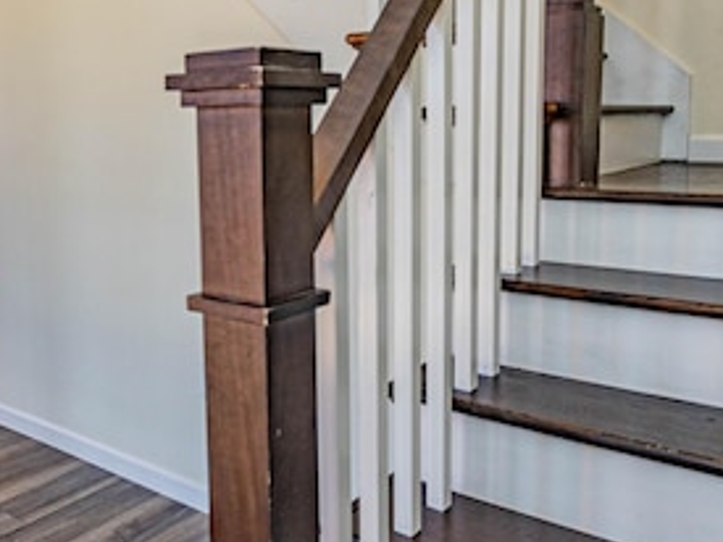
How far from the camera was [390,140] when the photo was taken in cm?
117

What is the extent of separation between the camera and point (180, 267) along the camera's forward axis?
7.36 ft

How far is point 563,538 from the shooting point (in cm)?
135

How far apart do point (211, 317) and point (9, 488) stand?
6.18 ft

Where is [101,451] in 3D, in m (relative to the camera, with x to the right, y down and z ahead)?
(-0.88, 0.60, 2.55)

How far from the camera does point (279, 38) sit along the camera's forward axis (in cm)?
192

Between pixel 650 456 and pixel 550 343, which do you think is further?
pixel 550 343

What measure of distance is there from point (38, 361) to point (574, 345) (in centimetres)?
197

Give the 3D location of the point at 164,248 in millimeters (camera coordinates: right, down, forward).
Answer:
(-604, -71, 2258)

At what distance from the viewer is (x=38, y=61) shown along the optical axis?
8.00 feet

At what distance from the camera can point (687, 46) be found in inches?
102

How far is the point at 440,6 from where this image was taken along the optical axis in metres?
1.18

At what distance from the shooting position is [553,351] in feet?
5.16

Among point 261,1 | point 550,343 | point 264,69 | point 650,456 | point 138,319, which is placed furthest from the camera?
point 138,319

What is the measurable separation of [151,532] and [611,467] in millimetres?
1394

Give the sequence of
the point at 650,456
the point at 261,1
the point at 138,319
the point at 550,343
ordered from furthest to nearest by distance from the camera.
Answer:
the point at 138,319, the point at 261,1, the point at 550,343, the point at 650,456

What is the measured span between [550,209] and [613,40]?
1.23m

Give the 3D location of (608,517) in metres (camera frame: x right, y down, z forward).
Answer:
(0.39, 0.39, 1.34)

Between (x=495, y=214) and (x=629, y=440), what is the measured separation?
453 millimetres

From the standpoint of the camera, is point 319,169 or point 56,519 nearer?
point 319,169

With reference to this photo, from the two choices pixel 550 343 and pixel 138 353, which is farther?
pixel 138 353

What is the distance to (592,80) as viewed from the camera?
5.78 ft

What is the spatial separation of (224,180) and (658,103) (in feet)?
7.08
